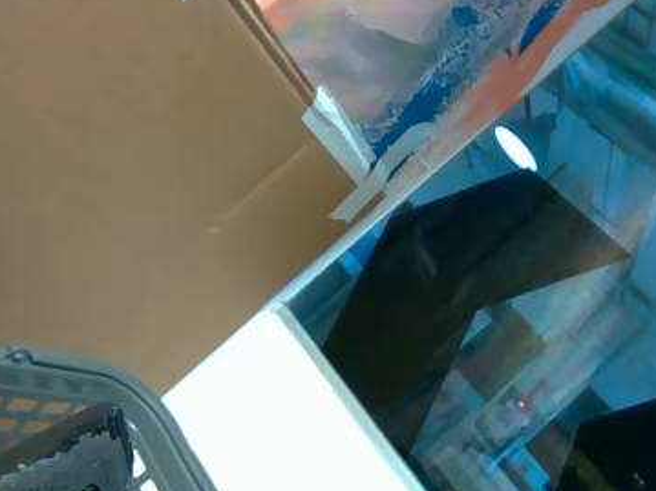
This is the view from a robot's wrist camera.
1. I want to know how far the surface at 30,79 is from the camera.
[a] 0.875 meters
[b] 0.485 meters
[b] 0.485 meters
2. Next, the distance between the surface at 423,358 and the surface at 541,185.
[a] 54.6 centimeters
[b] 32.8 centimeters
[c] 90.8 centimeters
[b] 32.8 centimeters
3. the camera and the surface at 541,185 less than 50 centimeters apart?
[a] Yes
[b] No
[b] No
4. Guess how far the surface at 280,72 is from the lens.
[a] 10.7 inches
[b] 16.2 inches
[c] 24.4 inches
[c] 24.4 inches
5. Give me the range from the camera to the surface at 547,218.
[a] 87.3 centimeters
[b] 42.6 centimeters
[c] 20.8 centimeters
[a] 87.3 centimeters
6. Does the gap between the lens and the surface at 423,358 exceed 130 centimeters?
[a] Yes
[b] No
[b] No
